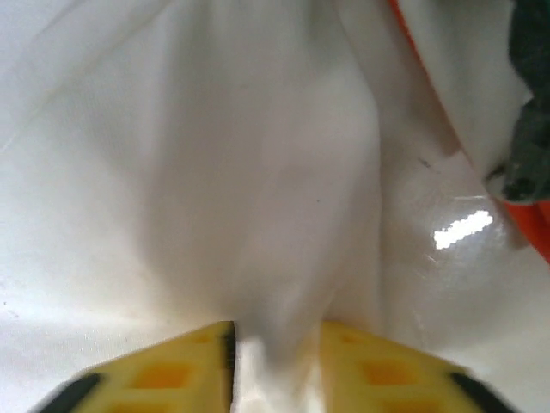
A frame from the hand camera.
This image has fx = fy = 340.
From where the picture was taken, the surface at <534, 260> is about 8 centimetres away.
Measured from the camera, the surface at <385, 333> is 9 centimetres away.
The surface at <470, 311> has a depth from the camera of 8 centimetres.
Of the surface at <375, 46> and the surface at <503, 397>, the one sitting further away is the surface at <503, 397>.
